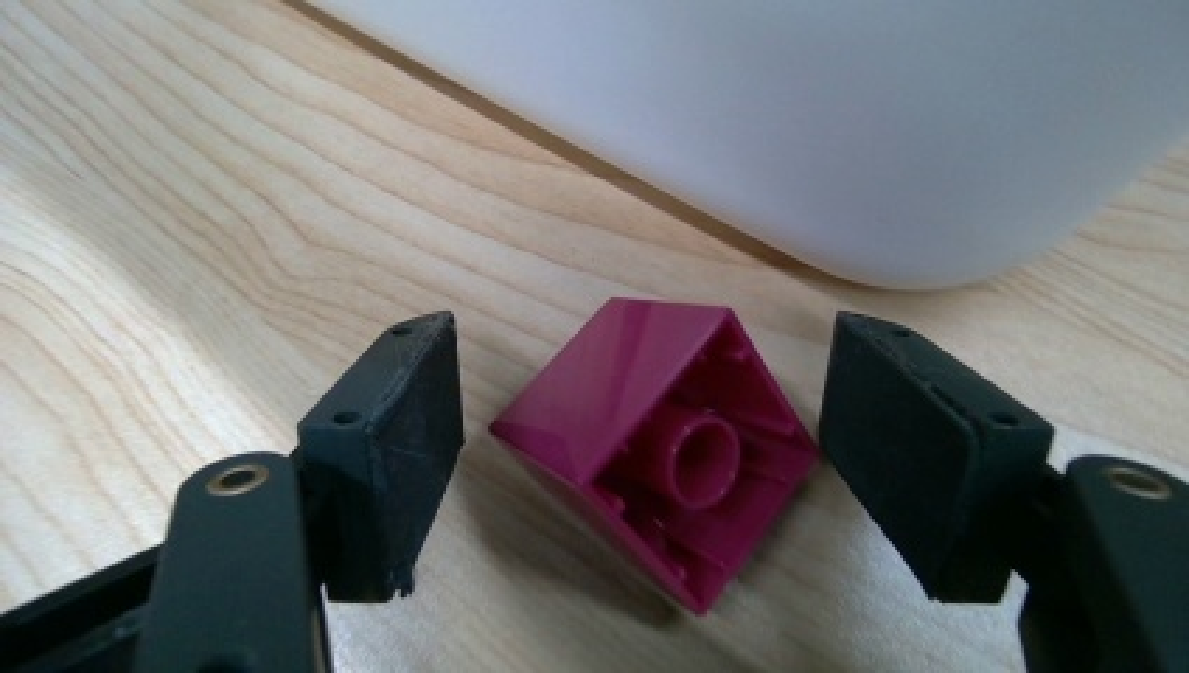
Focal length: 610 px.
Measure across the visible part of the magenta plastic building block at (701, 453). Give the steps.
True size: about 4.0 cm
Endpoints: (576, 340), (773, 518)
Size in the image = sqrt((773 - 576)^2 + (518 - 340)^2) = 266 px
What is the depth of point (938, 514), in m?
0.07
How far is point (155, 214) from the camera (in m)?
0.14
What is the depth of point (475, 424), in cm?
11.0
